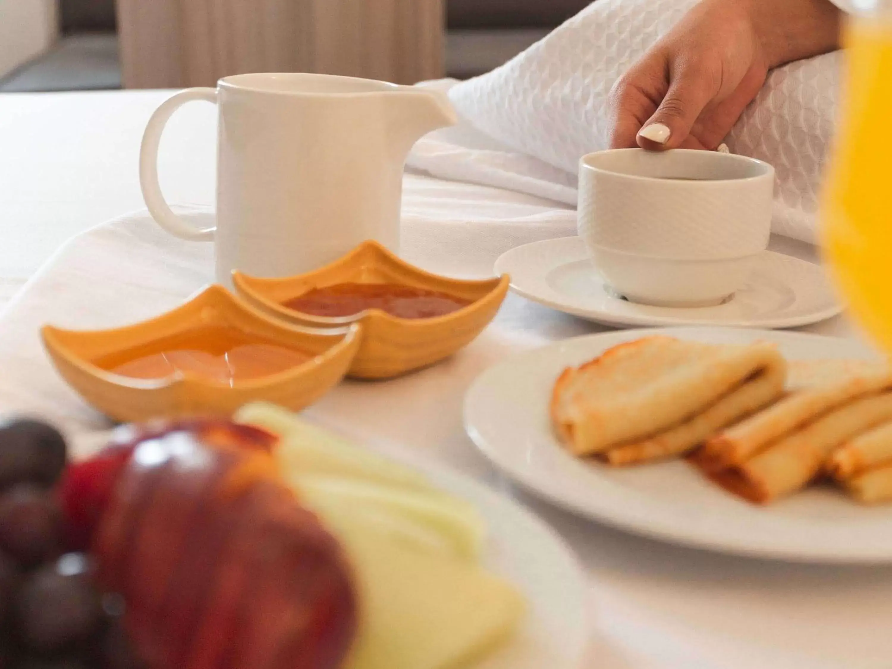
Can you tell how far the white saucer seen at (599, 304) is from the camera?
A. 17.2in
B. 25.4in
B. 25.4in

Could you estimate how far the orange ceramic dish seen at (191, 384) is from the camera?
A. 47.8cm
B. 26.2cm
A. 47.8cm

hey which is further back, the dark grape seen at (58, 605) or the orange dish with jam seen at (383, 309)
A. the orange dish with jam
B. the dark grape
A. the orange dish with jam

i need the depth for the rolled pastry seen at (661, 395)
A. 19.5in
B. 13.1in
A. 19.5in

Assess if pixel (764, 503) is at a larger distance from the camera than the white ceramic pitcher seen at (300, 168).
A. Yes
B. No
B. No

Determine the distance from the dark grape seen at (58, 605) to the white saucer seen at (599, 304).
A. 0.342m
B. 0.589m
A. 0.342m

